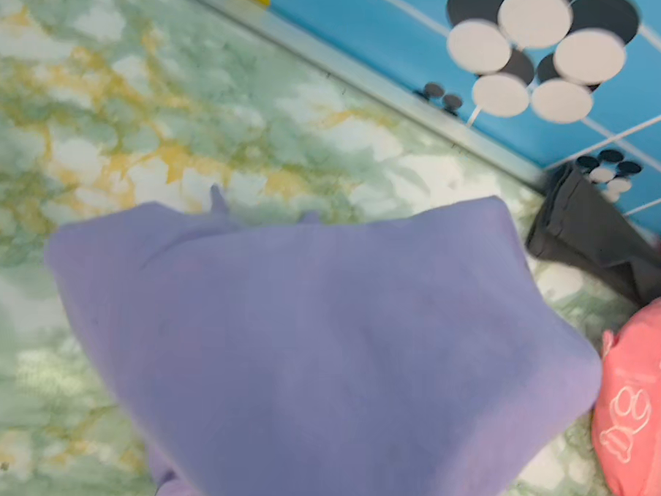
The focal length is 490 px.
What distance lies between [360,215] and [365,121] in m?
0.083

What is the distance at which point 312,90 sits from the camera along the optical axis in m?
0.444

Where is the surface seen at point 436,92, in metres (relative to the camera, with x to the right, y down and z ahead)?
(0.109, -0.145, 0.483)

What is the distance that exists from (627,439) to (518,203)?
0.237 metres

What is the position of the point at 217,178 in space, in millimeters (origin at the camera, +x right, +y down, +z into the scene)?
(-84, -51, 412)

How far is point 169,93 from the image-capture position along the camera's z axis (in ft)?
1.360

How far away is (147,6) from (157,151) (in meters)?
0.109

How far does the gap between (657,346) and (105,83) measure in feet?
1.705

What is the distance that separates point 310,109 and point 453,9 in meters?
0.142

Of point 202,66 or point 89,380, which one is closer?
point 89,380

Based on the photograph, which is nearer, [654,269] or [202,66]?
[202,66]

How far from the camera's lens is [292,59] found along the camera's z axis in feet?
1.465

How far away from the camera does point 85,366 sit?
370 millimetres

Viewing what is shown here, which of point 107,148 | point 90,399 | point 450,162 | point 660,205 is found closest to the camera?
point 90,399

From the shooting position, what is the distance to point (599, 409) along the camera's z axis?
432 mm

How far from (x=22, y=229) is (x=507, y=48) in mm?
384

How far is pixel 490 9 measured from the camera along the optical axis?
1.230 ft

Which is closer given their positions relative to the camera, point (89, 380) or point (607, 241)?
point (89, 380)

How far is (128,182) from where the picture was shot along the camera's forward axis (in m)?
0.397

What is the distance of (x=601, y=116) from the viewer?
42.4 cm

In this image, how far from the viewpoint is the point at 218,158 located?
1.361ft

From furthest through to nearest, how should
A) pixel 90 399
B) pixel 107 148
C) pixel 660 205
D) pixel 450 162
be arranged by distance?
pixel 660 205 > pixel 450 162 > pixel 107 148 > pixel 90 399

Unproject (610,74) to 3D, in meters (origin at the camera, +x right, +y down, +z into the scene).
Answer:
(0.234, -0.136, 0.380)
